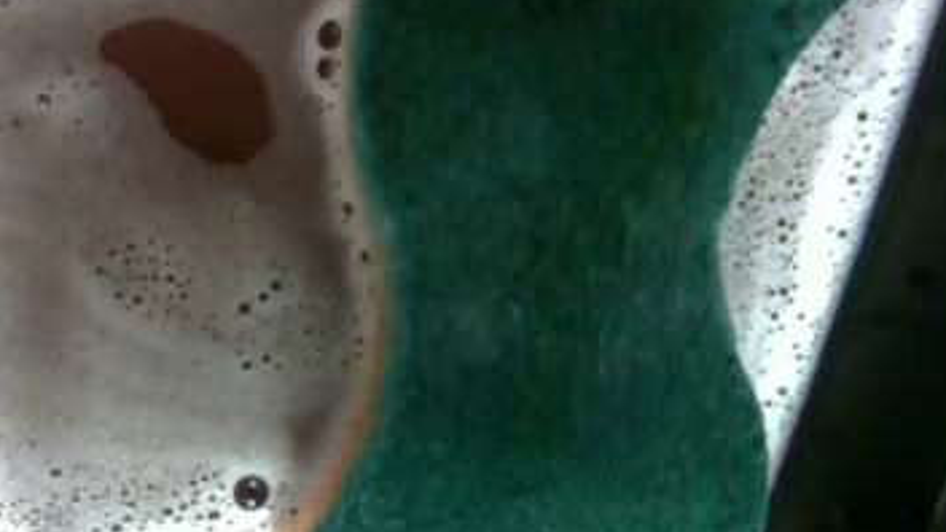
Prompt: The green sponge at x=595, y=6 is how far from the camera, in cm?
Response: approximately 11.8 cm

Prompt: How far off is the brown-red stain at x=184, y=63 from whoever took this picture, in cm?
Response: approximately 13.4 cm

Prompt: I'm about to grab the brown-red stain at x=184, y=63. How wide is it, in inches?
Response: approximately 0.6 in

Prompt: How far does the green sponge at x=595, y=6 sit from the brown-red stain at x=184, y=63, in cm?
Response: approximately 6.1 cm

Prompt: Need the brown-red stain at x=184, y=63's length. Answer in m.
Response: approximately 0.026 m

